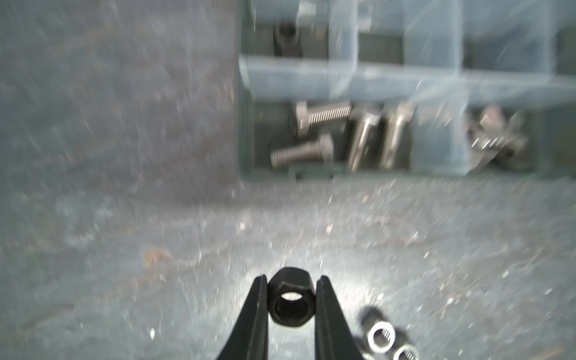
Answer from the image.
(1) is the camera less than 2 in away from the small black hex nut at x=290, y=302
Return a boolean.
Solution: False
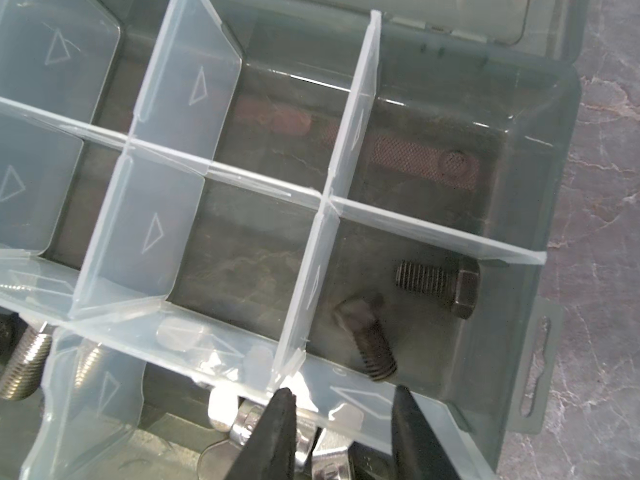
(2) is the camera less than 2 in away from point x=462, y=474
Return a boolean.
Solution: False
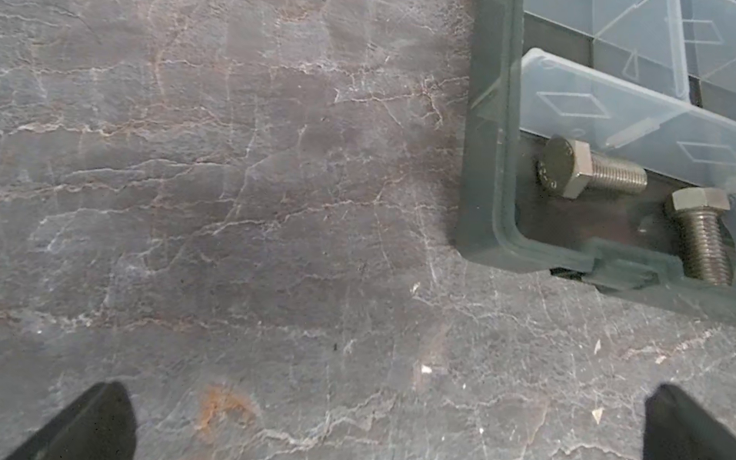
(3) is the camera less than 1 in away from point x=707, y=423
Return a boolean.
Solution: False
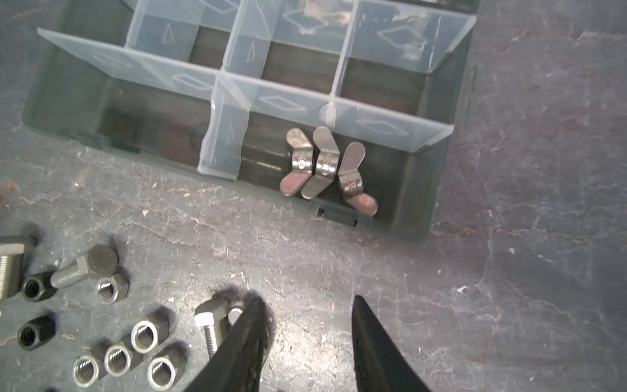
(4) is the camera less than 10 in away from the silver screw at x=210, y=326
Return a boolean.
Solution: True
